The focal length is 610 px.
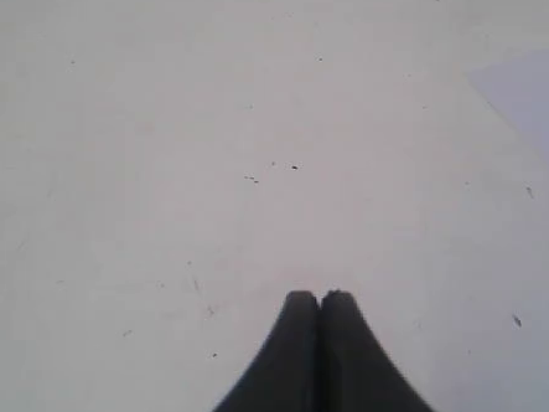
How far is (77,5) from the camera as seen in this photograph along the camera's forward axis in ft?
1.536

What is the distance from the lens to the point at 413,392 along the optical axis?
0.081m

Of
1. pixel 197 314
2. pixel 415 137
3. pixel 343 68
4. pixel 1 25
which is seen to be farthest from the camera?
pixel 1 25

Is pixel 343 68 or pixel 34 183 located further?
pixel 343 68

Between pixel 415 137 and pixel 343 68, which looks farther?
pixel 343 68

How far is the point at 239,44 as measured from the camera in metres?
0.412

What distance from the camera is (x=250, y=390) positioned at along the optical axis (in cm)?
8.3

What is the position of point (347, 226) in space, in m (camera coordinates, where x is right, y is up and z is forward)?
(0.035, -0.010, 0.291)

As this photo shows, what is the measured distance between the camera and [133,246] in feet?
0.969

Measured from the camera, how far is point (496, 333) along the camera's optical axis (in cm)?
24.5

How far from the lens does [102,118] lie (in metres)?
0.366

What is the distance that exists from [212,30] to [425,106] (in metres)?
0.167

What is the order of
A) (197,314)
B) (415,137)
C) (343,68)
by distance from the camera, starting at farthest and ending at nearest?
(343,68), (415,137), (197,314)

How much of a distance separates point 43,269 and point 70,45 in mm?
198

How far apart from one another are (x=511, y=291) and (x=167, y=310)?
0.147m

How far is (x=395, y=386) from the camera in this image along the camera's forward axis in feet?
0.275

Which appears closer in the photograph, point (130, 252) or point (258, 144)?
point (130, 252)

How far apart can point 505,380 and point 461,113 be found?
0.532ft

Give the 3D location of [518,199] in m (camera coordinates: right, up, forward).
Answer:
(0.119, 0.003, 0.292)

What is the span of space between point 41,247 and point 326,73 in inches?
7.59

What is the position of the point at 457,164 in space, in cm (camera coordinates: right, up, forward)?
(9.6, 2.2, 31.3)

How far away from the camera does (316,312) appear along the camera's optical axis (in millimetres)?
106

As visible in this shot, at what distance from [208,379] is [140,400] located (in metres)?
0.027
